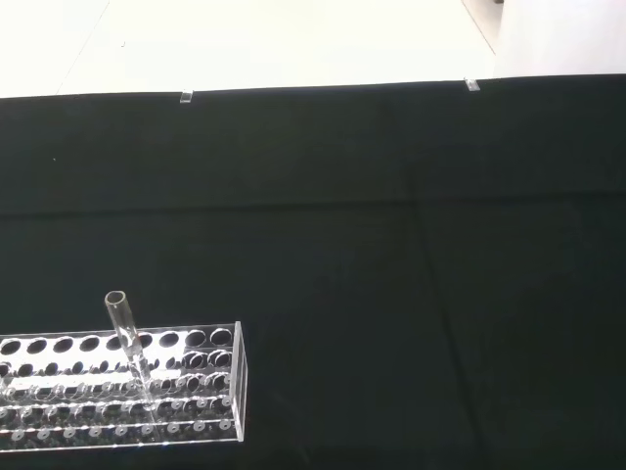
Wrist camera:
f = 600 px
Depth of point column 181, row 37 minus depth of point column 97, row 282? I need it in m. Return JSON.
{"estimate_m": 2.125}
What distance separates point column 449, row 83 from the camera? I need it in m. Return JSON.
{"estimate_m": 1.060}
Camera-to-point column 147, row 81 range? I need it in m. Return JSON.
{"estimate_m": 2.499}
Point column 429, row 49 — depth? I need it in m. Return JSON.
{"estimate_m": 2.723}
